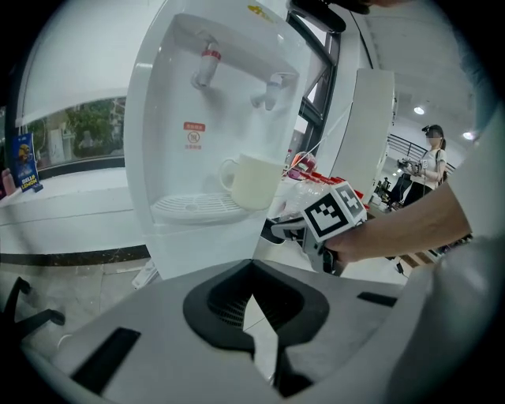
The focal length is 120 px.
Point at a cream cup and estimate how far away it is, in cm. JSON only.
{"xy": [254, 181], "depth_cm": 18.8}
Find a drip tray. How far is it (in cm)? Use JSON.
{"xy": [192, 207], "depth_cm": 18.7}
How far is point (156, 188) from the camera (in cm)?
16.4
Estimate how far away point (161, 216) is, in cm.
16.7
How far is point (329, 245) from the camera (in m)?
0.177
